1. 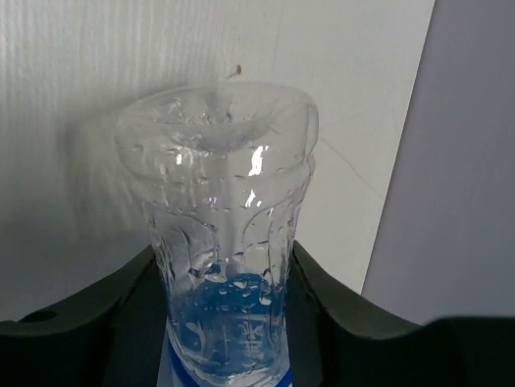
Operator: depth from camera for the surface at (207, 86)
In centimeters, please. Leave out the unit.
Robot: 15.4
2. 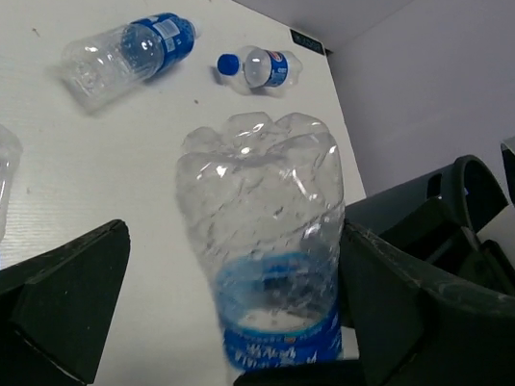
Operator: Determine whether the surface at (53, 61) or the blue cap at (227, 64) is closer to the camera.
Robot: surface at (53, 61)
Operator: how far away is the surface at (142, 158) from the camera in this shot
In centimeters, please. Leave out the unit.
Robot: 43.4
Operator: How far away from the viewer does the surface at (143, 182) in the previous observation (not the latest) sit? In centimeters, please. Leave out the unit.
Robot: 12.6
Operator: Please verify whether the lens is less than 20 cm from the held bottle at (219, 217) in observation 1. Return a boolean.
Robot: True
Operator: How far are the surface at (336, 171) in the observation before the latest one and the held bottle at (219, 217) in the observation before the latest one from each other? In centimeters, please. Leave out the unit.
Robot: 13.3
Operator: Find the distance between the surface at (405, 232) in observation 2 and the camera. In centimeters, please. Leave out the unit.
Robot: 20.3
